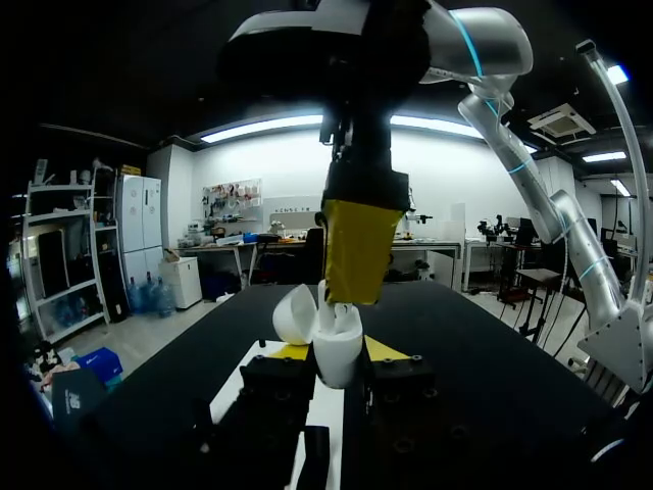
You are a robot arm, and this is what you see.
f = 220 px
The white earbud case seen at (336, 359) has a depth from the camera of 0.09 m.
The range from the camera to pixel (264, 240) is 2.57 m.
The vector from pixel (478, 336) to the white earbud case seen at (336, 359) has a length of 0.37 m.
